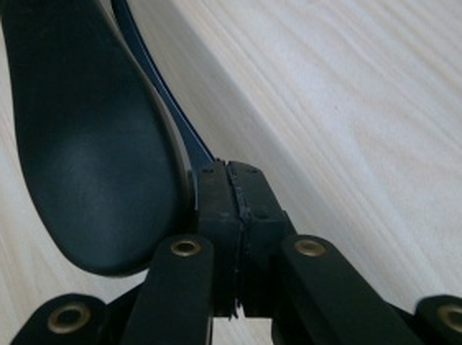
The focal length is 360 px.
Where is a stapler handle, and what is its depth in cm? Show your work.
Location: (86, 137)
Edge pixels: (16, 141), (148, 90)
Size in the image = √((148 - 16)² + (141 - 90)²) = 142 px
Actual size ≈ 3.6 cm
Distance = focal length × actual size / size in the image = 360 × 3.6 / 142 = 9.1 cm
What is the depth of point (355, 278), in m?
0.062
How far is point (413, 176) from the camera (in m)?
0.169
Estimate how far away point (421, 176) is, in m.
0.168
